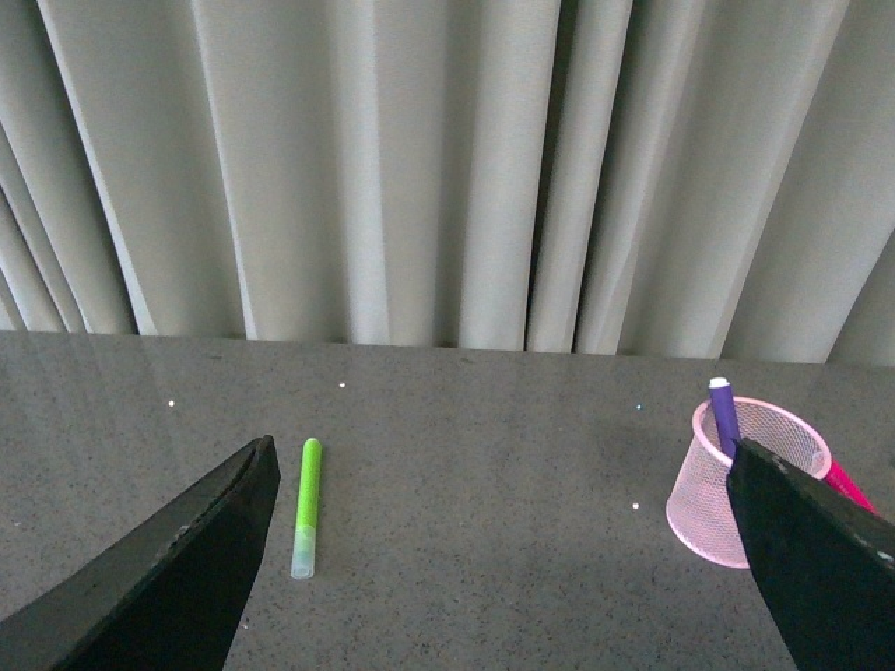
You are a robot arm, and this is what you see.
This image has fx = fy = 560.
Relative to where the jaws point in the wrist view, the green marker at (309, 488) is 25.6 cm down.
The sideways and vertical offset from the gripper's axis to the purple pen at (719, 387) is 19.2 cm to the right and 16.3 cm down.
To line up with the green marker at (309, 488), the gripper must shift left.
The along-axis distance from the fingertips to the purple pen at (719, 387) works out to 26.0 cm.
